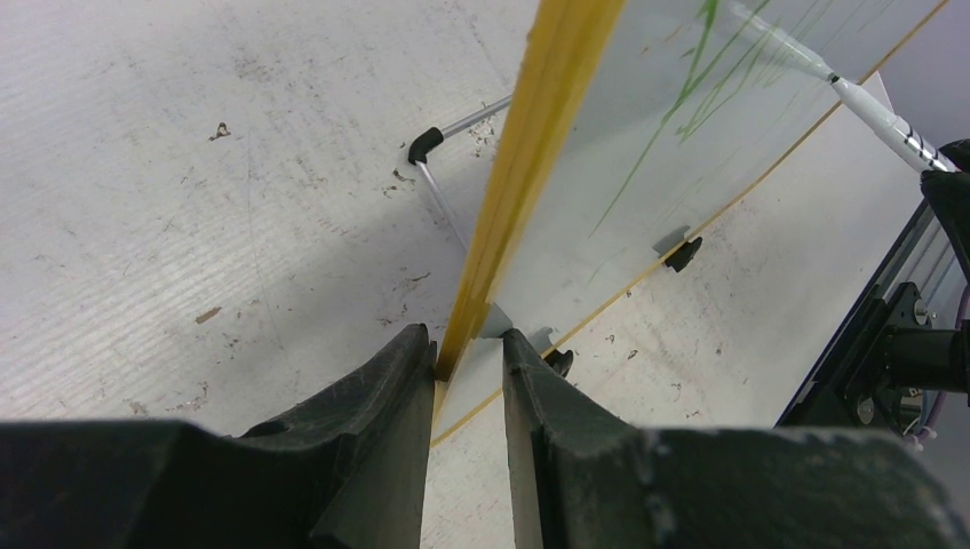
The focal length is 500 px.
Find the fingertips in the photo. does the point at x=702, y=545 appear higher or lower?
Lower.

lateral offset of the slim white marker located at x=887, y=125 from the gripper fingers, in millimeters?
Right by 170 mm.

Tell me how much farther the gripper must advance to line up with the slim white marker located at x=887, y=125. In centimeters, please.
9.6 cm.

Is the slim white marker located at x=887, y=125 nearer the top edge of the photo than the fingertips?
Yes.

